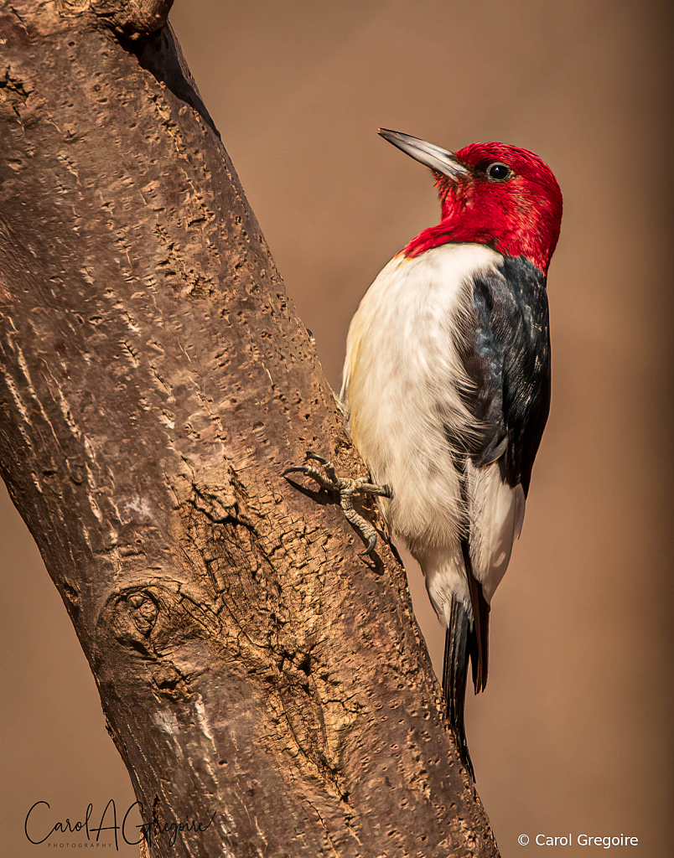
the bird width estimate:
2.5 inches
distance camera to the bird:
11.4 inches
